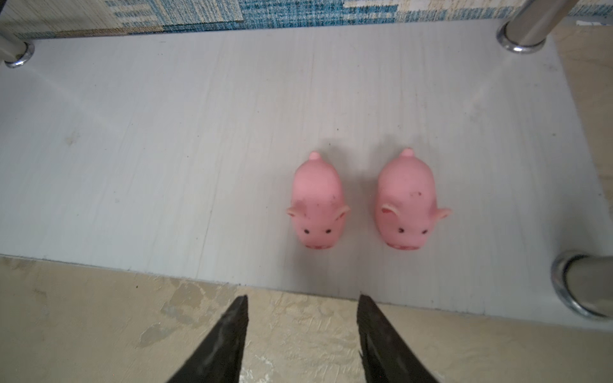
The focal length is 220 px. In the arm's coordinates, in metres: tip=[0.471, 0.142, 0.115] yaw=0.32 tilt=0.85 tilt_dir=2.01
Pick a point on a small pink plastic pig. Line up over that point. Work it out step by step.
Small pink plastic pig: at (318, 210)
Going straight down, the gripper lands at: (315, 296)
Gap right in the image ≈ 0.008 m
Gap up in the image ≈ 0.045 m
Image right, in the arm's axes = (cos(yaw), sin(yaw)) = (cos(0.32), sin(0.32)) = (0.949, 0.315)
Image up, in the arm's axes = (-sin(yaw), cos(yaw)) = (-0.315, 0.949)
Move = gap right × image right + gap up × image up = 0.008 × (0.949, 0.315) + 0.045 × (-0.315, 0.949) = (-0.007, 0.045) m
Target = tip + move = (0.471, 0.142) + (-0.007, 0.045) = (0.464, 0.187) m
Length of the move = √((-0.007)² + 0.045²) = 0.046 m
Already lined up (within 0.02 m)? 0.046 ≥ 0.02, so no
